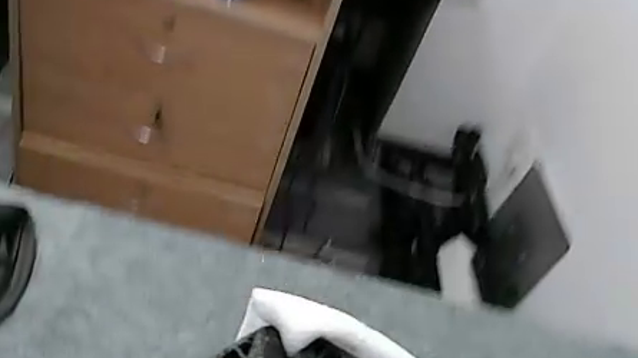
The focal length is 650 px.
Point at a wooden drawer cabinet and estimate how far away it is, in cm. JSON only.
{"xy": [145, 83], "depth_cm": 115.1}
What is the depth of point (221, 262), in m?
0.538
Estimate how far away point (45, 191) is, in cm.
131.9
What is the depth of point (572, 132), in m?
1.276
